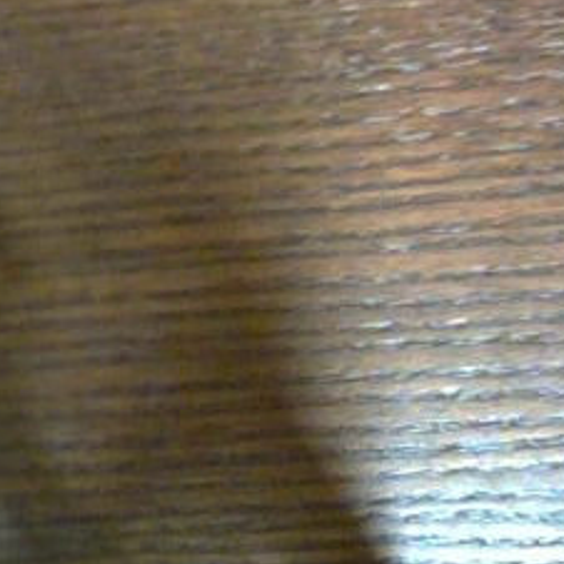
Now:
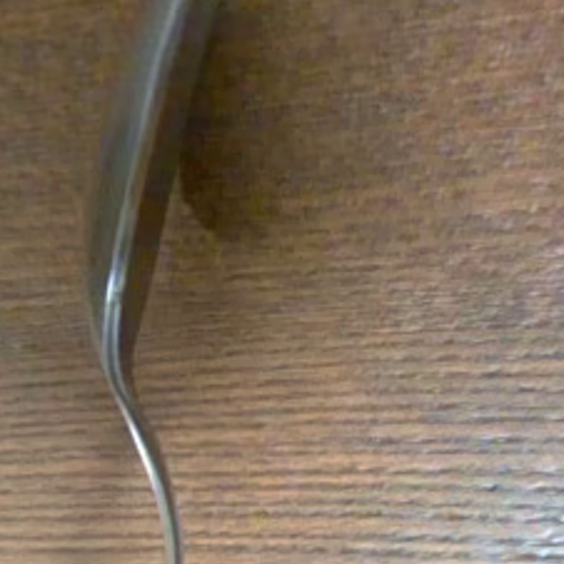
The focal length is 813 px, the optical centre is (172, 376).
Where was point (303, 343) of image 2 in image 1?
[6, 122]
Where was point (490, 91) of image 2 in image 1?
out of view
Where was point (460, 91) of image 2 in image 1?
out of view
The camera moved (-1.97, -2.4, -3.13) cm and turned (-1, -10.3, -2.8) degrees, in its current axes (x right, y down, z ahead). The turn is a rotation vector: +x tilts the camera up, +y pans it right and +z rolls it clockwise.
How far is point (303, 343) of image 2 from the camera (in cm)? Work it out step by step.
Match in image 1: (6, 122)
Lens distortion: small
Corrected for the turn = (6, 122) rotated by (1, 10.3, 2.8) degrees = (167, 107)
Disparity in y = 107 - 343 = -236 px
Pixels from centre = 107 - 376 = -269 px
Depth = (focal length × move down - pixels from centre × move ahead) / disparity = (813 × (-2.4) - (-269) × (-3.13)) / (-236) = (-1951.2 - 841.97) / (-236) = -2793.17 / (-236) = 11.8 cm
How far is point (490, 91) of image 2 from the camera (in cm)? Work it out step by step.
Match in image 1: out of view, so can't triangulate
Estimated depth ≈ 10.6 cm
